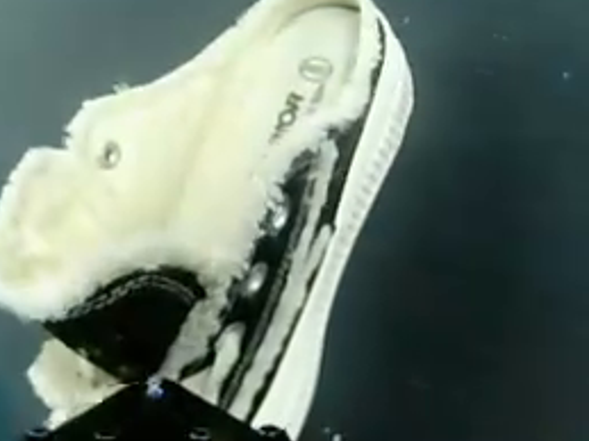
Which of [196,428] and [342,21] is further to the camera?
[342,21]

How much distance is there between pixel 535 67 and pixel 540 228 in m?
0.07

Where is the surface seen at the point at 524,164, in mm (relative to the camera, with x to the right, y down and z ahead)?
(100, -22, 188)

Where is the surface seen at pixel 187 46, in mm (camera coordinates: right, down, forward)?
(-64, -111, 286)

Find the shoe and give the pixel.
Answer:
[208, 205]

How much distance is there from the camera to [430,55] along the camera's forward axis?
0.22 meters

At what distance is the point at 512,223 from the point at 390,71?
0.08 metres

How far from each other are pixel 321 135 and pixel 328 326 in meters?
0.09

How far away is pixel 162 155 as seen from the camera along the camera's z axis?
0.17 m

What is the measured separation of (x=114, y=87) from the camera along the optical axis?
12.03 inches

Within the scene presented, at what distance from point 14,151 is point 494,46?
34.8cm

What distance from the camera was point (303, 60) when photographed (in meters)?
0.21

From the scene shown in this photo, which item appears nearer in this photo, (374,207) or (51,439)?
(51,439)

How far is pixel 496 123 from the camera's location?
0.20 m

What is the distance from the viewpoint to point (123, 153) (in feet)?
0.51

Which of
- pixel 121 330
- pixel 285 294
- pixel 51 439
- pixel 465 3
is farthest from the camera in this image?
pixel 465 3

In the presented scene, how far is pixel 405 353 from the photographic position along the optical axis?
18.7 cm

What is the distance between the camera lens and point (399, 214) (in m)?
0.20
